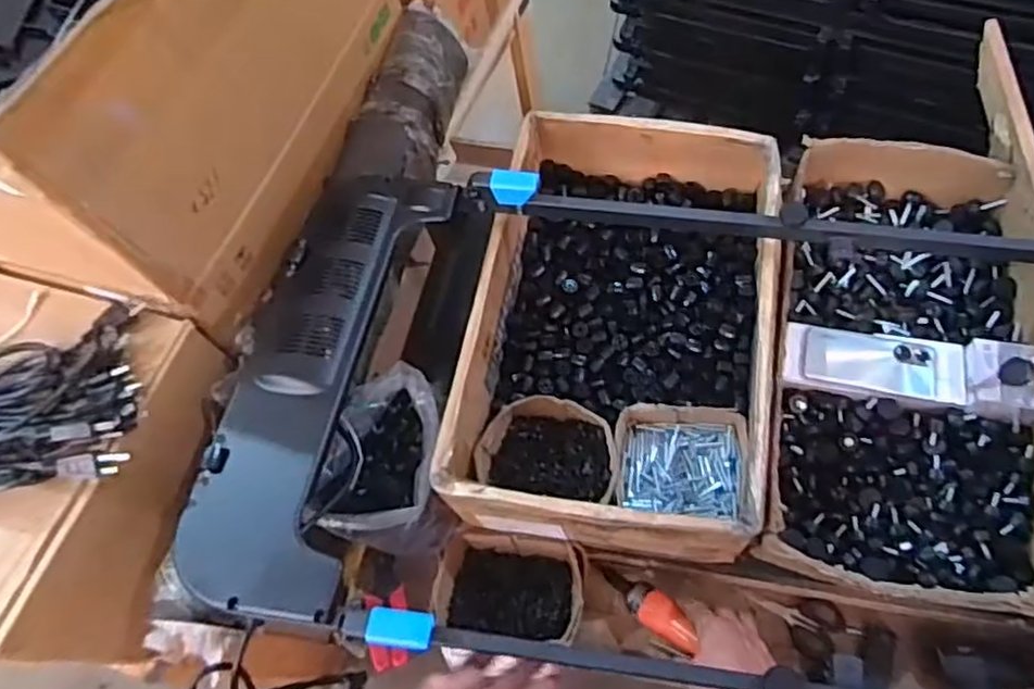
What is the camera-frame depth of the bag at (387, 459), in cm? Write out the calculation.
Edge pixels: (397, 362), (397, 556)
Real size across the line of sight: about 22.7 cm
Size in pixels = 556 - 362 = 194 px
Focal length: about 730 px
Distance = focal length * real size / size in pixels = 730 * 22.7 / 194 = 85.4 cm
